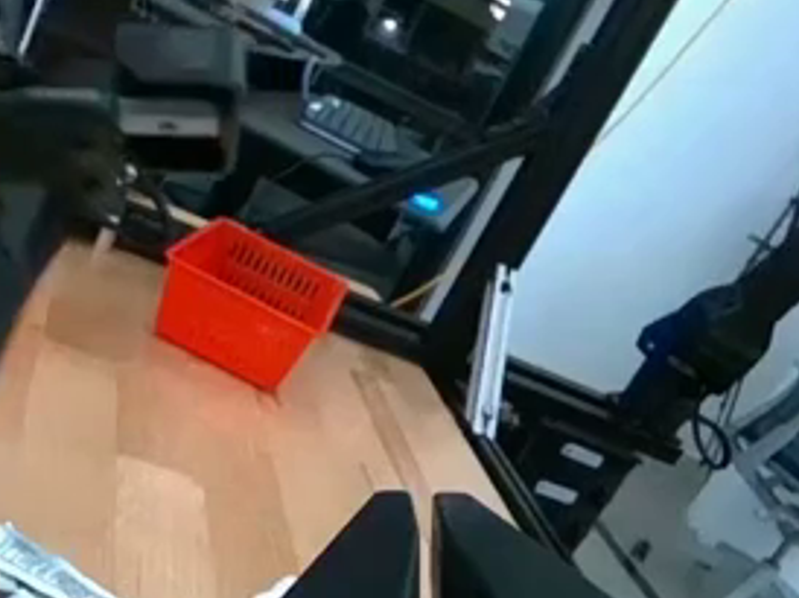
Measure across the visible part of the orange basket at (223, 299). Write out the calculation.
Actual size ~ 10.1 cm
Opposite edges: (171, 266), (312, 337)
Size in pixels = sqrt((312 - 171)**2 + (337 - 266)**2) = 158 px
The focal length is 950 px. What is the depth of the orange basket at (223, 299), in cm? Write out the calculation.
Distance = focal length * actual size / size in pixels = 950 * 10.1 / 158 = 60.7 cm
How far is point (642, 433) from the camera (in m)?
1.009
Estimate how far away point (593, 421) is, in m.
0.987
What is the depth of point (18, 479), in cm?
41.8
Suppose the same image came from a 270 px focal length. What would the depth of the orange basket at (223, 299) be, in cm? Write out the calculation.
Distance = focal length * actual size / size in pixels = 270 * 10.1 / 158 = 17.3 cm
